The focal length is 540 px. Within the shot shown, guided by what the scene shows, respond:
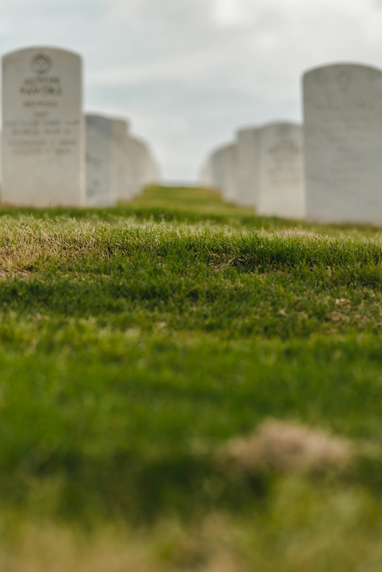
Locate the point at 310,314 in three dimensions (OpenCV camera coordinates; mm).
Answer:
(926, 217, 4199)

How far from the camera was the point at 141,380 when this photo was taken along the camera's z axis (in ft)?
9.73

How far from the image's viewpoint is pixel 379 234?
916 centimetres

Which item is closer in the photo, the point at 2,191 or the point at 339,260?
the point at 339,260

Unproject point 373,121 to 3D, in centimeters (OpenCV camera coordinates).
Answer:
(397, -359, 1184)

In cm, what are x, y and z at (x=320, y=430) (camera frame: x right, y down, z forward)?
(59, 65, 246)

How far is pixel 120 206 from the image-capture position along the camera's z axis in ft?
39.4

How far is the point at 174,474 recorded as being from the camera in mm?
2186

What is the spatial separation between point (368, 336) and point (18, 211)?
24.0 ft

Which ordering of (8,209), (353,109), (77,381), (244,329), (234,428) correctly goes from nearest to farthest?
(234,428) < (77,381) < (244,329) < (8,209) < (353,109)

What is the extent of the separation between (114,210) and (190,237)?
208 inches

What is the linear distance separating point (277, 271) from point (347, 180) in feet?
25.8

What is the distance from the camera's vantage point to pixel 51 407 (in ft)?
8.46

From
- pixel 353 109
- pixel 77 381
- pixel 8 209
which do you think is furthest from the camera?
pixel 353 109

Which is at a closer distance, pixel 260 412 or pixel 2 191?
pixel 260 412

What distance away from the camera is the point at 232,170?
2566 centimetres

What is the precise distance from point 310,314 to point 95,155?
536 inches

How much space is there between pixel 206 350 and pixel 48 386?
3.41ft

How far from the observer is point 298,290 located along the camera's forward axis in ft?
15.0

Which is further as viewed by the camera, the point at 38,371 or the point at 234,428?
the point at 38,371

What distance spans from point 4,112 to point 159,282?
833 cm

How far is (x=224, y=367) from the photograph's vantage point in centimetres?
315

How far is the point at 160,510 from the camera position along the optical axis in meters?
2.01
